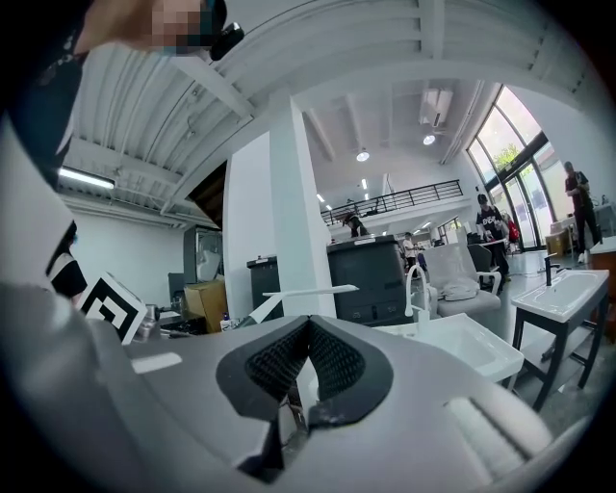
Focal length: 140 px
Which is nearest the camera out of pixel [270, 272] and pixel [287, 183]? -> The nearer one is pixel [287, 183].
Tell me how far into the scene pixel [367, 221] sits, measured from the camera. -> Close to 589.4 cm.
Determine the distance from pixel [197, 295] to pixel [287, 183]. -> Looks like 123.9 cm.
camera to pixel [400, 134] distance pls -> I'd say 426.2 cm.
What distance separates pixel [369, 262] from the camera? -> Its depth is about 87.5 cm.
distance camera pixel [197, 295] -> That's 108.5 cm.
How far away does pixel [327, 280] sit from the point where this was shot? -> Somewhere near 80.2 cm.
